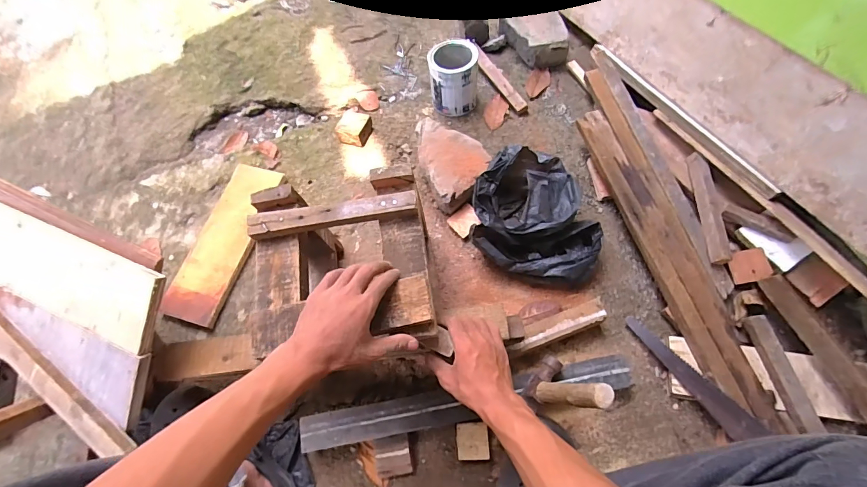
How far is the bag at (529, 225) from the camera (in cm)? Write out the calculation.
Edge pixels: (528, 146), (528, 281)
Physical span ≈ 25.6 cm
Span in pixels = 281 - 146 = 135 px
Focal length ≈ 390 px
Distance = focal length × physical span / span in pixels = 390 × 25.6 / 135 = 74.0 cm
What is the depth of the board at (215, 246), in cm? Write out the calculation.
Edge pixels: (259, 168), (183, 321)
Physical span ≈ 35.7 cm
Span in pixels = √((259 - 183)² + (321 - 168)²) = 171 px
Distance = focal length × physical span / span in pixels = 390 × 35.7 / 171 = 81.4 cm
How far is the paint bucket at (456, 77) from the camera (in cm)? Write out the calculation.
Edge pixels: (452, 39), (452, 117)
Physical span ≈ 17.9 cm
Span in pixels = 117 - 39 = 78 px
Distance = focal length × physical span / span in pixels = 390 × 17.9 / 78 = 89.5 cm
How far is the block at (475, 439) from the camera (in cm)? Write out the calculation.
Edge pixels: (473, 422), (473, 461)
Physical span ≈ 6.5 cm
Span in pixels = 461 - 422 = 39 px
Distance = focal length × physical span / span in pixels = 390 × 6.5 / 39 = 65.0 cm
